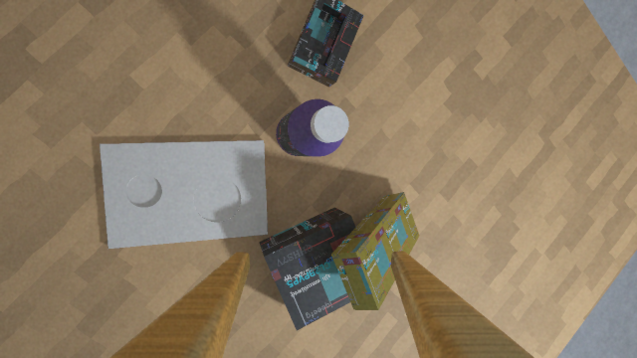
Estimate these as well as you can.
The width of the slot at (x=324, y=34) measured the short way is 0.03 m.
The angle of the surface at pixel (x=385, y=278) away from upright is 48°.
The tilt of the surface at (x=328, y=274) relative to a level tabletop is 0°.
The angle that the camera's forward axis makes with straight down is 15°.
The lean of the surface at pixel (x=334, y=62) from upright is 89°.
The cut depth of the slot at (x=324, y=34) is 0.02 m.
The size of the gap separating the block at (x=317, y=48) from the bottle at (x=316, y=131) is 0.04 m.
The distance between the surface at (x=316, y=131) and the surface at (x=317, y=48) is 0.17 m.
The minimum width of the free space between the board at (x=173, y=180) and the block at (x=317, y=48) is 0.09 m.
